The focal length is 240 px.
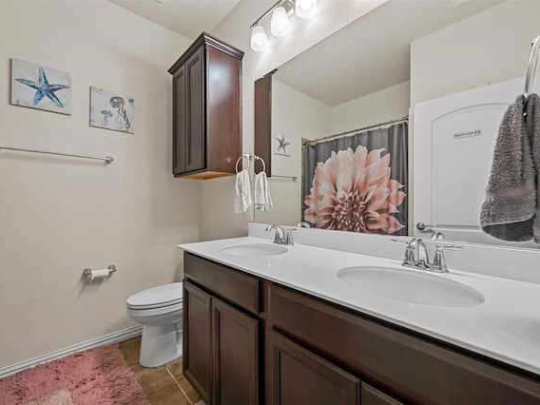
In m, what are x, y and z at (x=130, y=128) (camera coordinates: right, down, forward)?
(-1.16, -0.62, 2.05)

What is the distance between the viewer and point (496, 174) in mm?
525

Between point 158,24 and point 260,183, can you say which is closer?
point 260,183

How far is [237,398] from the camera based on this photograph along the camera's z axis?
1.03 meters

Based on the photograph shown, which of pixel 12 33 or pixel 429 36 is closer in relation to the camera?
pixel 429 36

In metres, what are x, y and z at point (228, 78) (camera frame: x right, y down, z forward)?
(-0.32, -0.97, 1.91)

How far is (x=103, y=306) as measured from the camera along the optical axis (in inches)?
75.3

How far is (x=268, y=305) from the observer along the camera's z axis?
0.91 m

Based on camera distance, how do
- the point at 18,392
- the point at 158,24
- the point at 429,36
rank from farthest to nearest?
the point at 158,24 > the point at 18,392 > the point at 429,36

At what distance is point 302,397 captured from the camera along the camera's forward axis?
0.78 metres

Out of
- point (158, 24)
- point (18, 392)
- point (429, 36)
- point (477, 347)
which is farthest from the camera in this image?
point (158, 24)

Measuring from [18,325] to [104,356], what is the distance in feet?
1.84

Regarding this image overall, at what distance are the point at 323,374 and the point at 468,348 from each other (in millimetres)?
399

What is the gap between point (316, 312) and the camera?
2.42 ft

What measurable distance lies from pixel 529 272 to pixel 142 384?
76.1 inches

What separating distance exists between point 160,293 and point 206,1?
2.30m

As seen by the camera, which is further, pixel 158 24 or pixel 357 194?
pixel 158 24

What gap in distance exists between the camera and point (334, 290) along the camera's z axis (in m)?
0.72

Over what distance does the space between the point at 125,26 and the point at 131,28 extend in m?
0.04

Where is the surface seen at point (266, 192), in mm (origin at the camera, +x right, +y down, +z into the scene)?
(-22, -71, 1748)

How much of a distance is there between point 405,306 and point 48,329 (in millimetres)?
2243

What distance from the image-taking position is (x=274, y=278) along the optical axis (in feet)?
2.81

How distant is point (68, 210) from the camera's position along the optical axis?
177 cm
